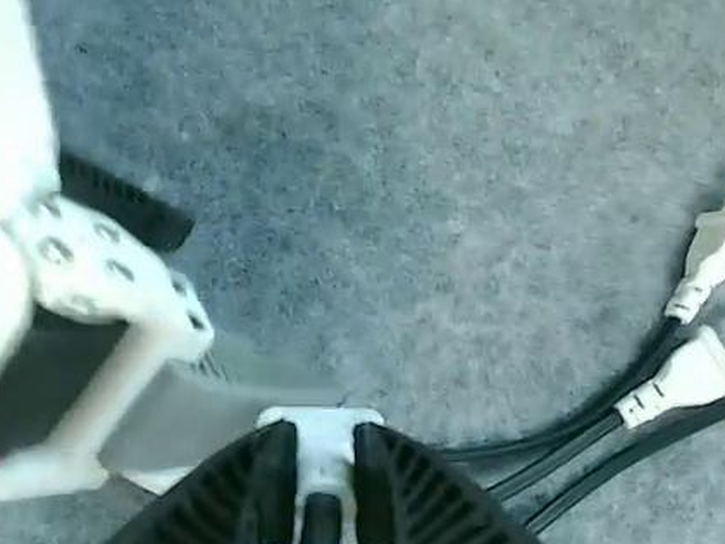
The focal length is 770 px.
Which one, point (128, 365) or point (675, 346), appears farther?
point (675, 346)

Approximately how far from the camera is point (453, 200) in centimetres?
26.9

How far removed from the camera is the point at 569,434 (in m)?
0.246

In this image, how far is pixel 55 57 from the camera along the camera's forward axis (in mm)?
276

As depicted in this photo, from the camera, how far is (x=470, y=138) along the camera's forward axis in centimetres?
27.8

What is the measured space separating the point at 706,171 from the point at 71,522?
0.796ft

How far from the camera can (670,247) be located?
0.270 metres

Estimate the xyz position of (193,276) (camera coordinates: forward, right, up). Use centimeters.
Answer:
(25.4, -5.5, -0.1)

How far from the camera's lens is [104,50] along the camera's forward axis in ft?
0.912

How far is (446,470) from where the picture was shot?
113 mm

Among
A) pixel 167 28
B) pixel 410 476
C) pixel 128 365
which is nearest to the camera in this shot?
pixel 410 476

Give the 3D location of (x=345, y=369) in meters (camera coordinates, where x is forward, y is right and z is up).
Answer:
(0.248, -0.006, -0.031)

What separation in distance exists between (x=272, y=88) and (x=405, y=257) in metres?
0.077

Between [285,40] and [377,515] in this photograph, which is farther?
[285,40]

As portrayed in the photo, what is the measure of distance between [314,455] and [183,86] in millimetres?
183

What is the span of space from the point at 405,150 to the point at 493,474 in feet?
0.375

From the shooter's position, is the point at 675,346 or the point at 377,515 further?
the point at 675,346

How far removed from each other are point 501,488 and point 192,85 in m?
0.172

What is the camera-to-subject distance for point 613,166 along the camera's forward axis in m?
0.279

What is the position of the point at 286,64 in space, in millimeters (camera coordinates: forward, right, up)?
(282, -27, 74)

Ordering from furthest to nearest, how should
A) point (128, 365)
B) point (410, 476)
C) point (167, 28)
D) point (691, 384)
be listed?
point (167, 28) > point (691, 384) > point (128, 365) > point (410, 476)

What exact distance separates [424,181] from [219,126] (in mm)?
73

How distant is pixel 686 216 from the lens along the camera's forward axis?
0.275m
